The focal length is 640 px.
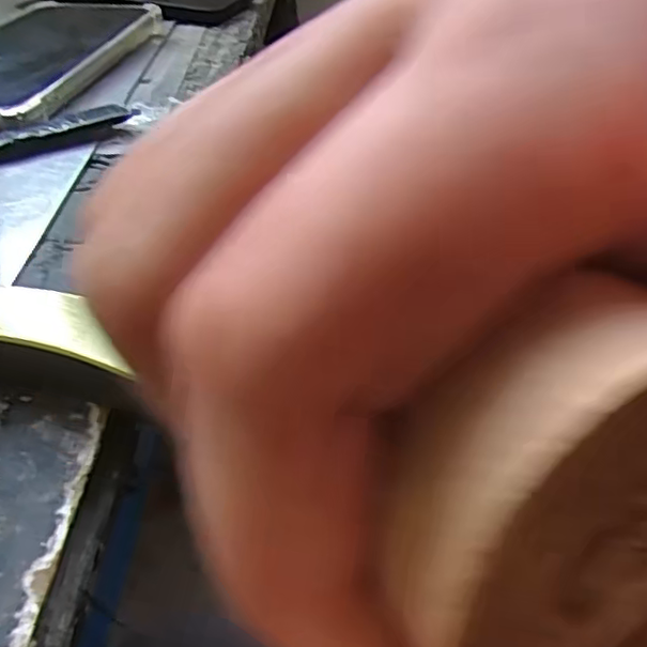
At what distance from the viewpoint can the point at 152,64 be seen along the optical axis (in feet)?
1.145

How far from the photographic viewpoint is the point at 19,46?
329mm

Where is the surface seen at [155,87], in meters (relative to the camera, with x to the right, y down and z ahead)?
(-0.086, -0.122, 0.327)

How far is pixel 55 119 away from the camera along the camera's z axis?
0.279 meters

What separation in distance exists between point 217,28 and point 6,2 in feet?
0.566

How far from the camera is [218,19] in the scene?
42.3cm

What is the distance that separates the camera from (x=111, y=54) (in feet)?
1.102

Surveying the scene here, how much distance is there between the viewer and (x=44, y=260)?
0.204 meters

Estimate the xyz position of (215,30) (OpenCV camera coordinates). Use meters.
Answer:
(-0.070, -0.191, 0.410)

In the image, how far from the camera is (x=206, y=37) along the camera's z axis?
400 mm

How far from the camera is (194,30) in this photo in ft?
1.356

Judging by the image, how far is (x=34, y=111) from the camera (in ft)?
0.903

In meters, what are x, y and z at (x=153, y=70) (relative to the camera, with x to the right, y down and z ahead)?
(-0.092, -0.137, 0.344)
